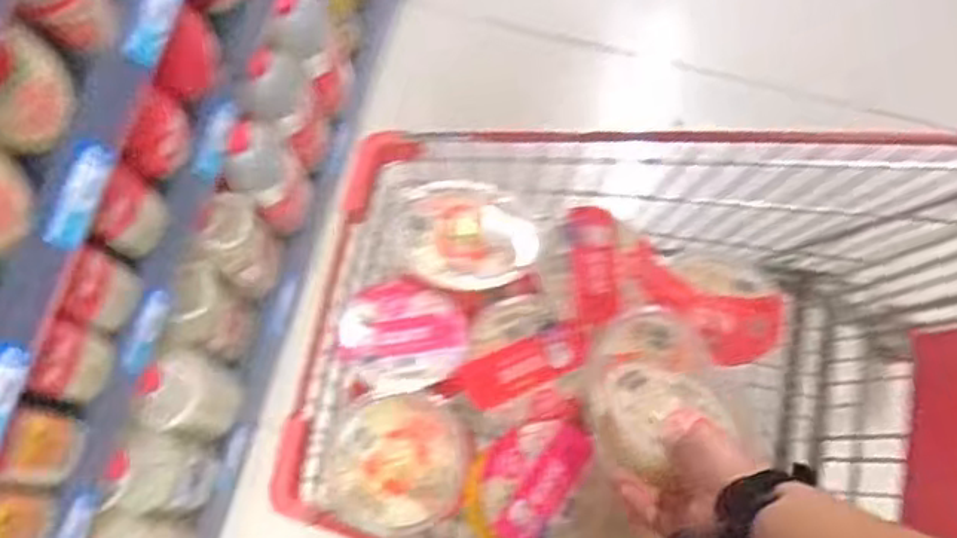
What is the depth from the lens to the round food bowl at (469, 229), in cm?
91.8
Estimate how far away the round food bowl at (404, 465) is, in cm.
81.7
